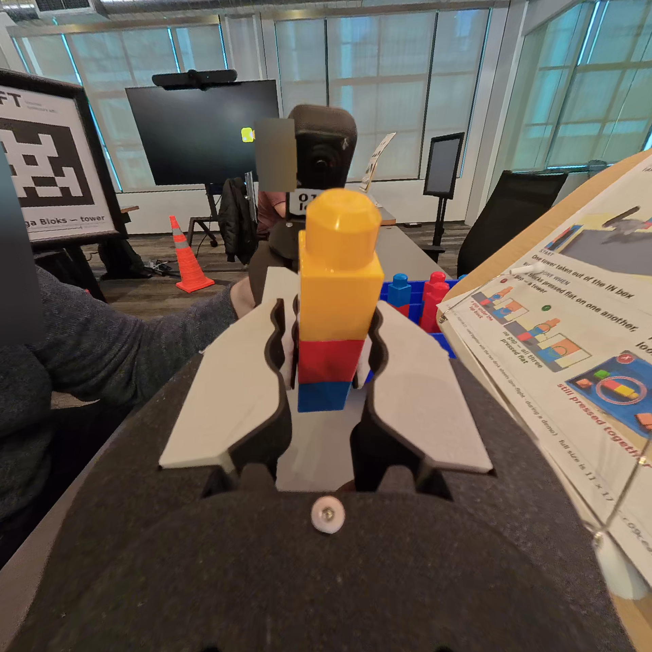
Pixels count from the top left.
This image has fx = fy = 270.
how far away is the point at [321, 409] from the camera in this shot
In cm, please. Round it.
Close to 18 cm.
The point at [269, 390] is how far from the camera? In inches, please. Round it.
Looks like 3 in.
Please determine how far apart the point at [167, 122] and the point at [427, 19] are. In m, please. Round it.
They're about 3.73 m apart.
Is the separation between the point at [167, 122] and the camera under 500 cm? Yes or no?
Yes.
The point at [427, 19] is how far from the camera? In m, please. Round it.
It's about 3.72 m away.
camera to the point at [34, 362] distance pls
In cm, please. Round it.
It's 31 cm away.
